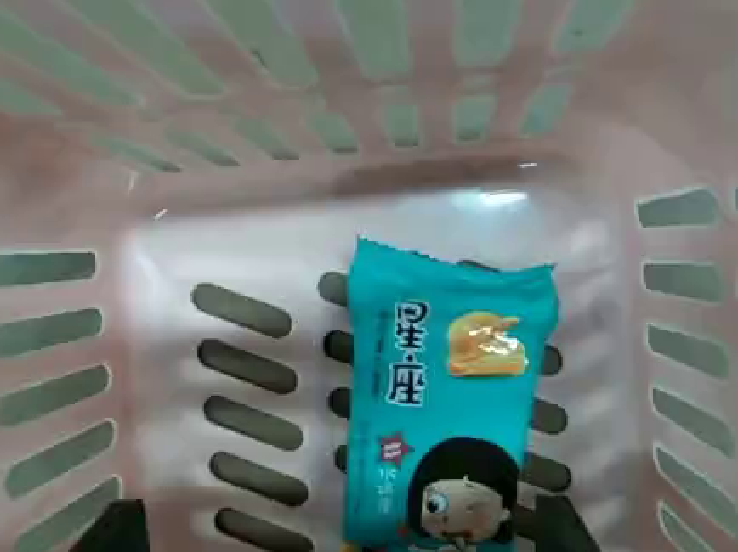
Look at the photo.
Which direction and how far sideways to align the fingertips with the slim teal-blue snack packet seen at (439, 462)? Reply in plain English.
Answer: 0.023 metres to the right to line up with the slim teal-blue snack packet seen at (439, 462).
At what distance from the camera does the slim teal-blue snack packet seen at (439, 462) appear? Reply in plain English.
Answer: The slim teal-blue snack packet seen at (439, 462) sits about 0.169 metres away.
